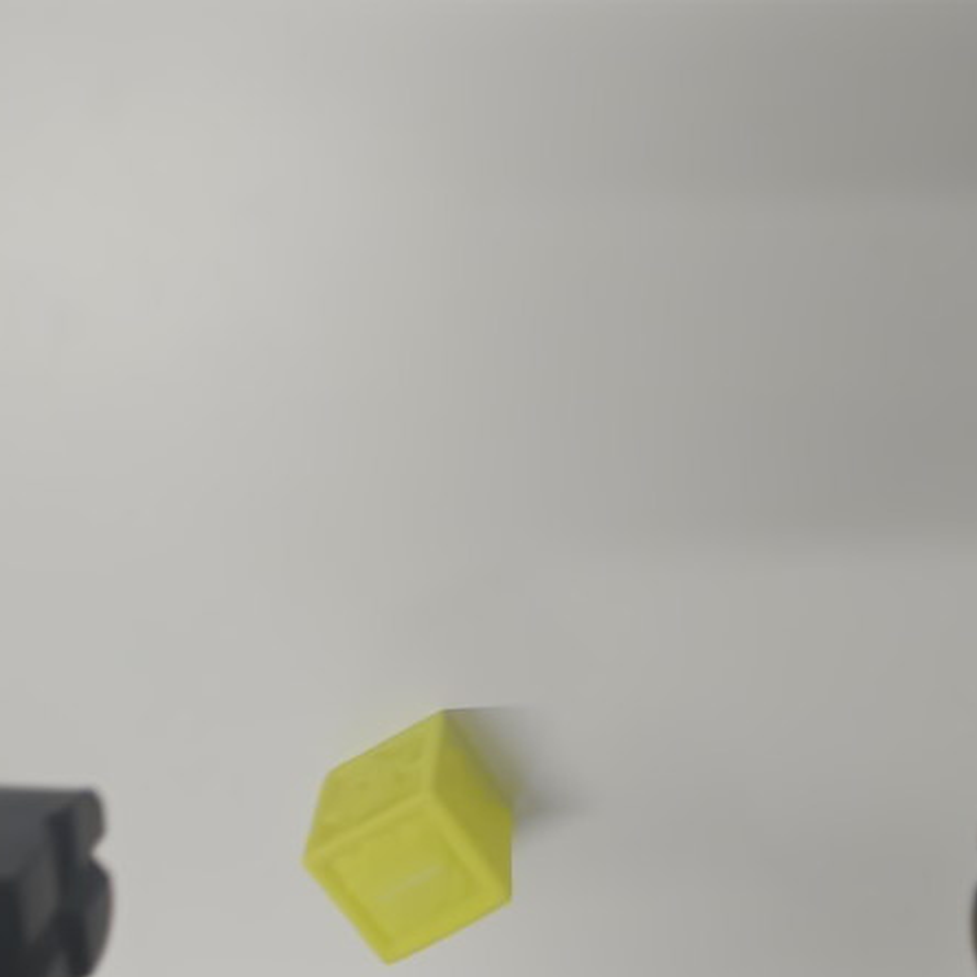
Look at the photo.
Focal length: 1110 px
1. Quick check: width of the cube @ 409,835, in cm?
7.3 cm
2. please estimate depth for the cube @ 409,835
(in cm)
38.7 cm
